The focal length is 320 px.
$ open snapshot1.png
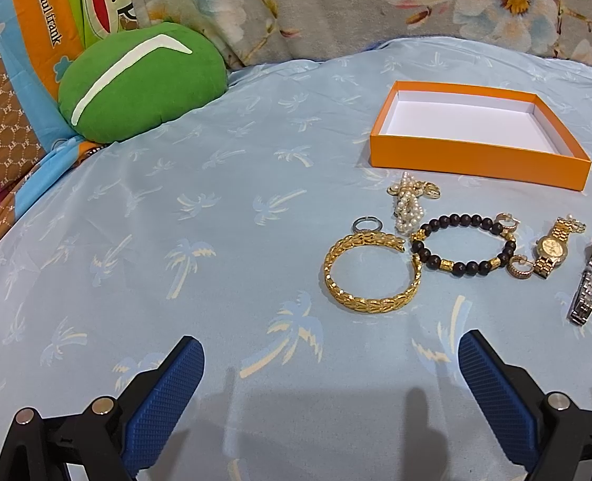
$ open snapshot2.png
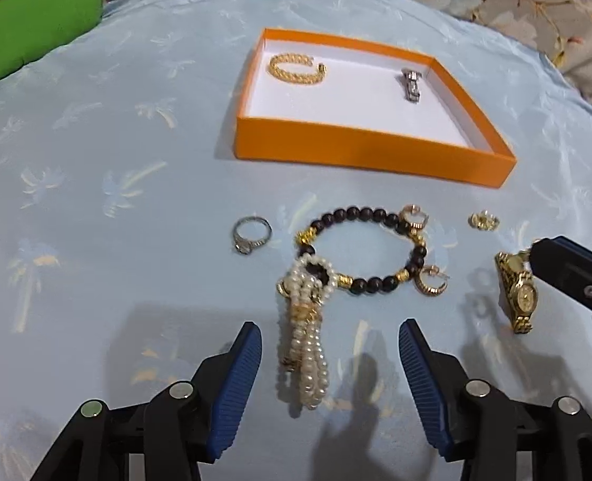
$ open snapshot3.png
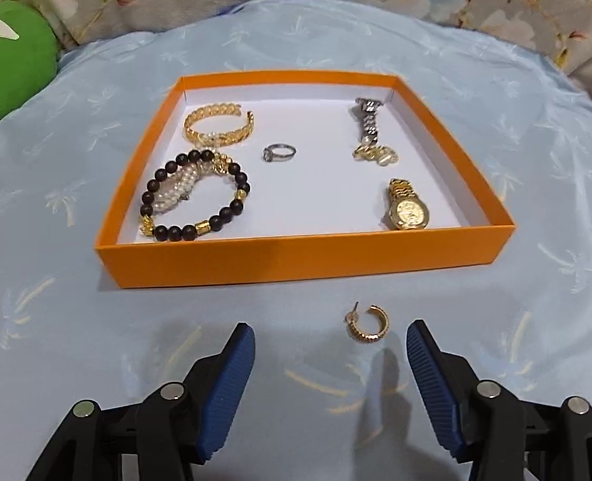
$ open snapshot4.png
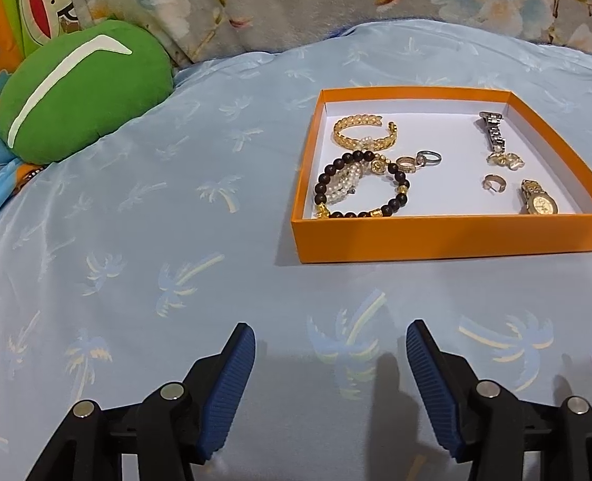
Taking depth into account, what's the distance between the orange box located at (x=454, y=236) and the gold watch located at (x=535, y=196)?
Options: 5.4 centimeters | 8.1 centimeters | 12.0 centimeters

8.1 centimeters

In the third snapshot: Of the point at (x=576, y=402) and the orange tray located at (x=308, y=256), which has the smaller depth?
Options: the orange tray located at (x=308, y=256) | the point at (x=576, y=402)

the point at (x=576, y=402)

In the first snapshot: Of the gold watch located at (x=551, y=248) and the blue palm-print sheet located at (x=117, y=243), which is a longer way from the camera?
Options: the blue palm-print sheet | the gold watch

the blue palm-print sheet

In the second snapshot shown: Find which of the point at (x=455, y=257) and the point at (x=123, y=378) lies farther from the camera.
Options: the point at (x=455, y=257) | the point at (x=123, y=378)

the point at (x=455, y=257)

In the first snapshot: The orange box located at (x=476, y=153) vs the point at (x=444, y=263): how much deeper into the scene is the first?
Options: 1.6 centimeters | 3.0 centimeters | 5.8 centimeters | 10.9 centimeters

5.8 centimeters

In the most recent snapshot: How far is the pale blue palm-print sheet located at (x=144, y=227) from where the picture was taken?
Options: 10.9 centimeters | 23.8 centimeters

23.8 centimeters

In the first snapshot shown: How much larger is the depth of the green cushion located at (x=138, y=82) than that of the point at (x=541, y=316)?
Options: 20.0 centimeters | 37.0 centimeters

37.0 centimeters

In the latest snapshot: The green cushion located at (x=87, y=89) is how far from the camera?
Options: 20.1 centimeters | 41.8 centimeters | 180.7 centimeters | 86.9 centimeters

41.8 centimeters

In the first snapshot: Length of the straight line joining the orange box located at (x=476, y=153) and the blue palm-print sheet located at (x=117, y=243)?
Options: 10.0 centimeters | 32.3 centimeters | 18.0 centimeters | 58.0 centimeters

32.3 centimeters

